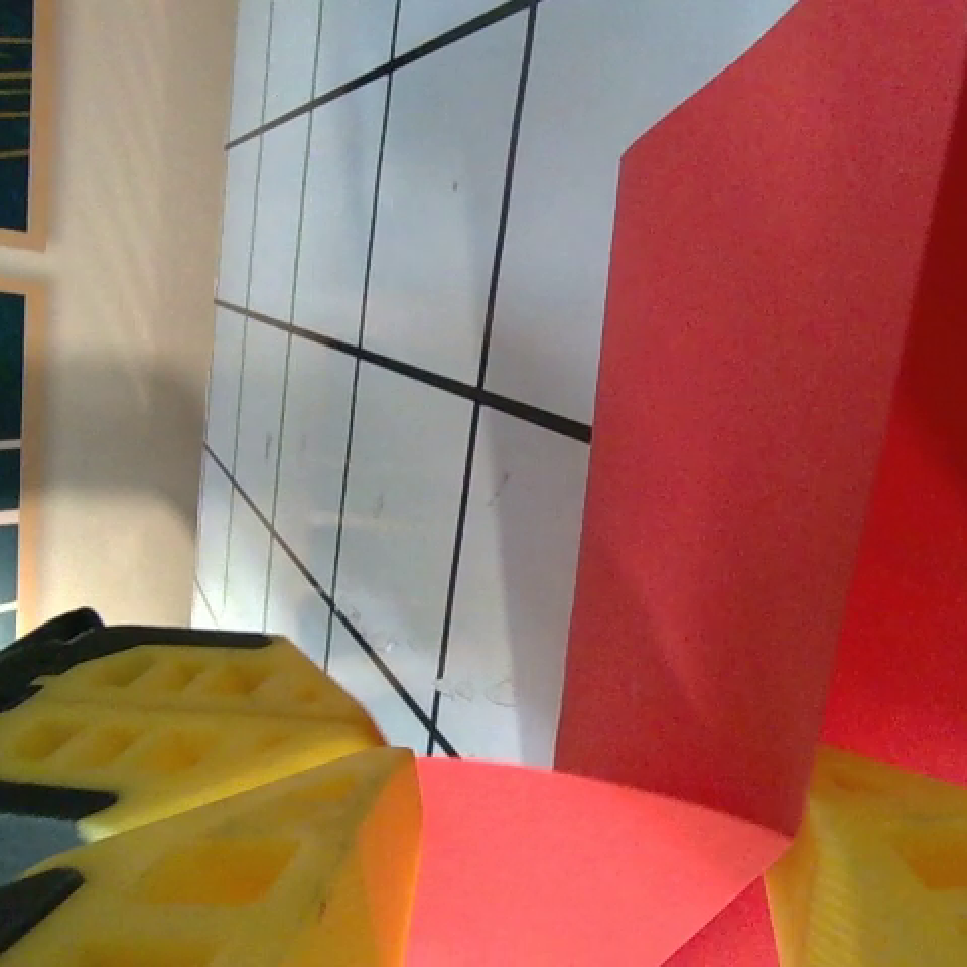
Question: how far away is the red paper sheet near (959, 683) from the camera in this shot
Answer: 4.0 inches

Question: To aim at the red paper sheet near (959, 683), where should the TCP go, across and up or down?
Answer: Right: 1.9 inches / up: 0.2 inches

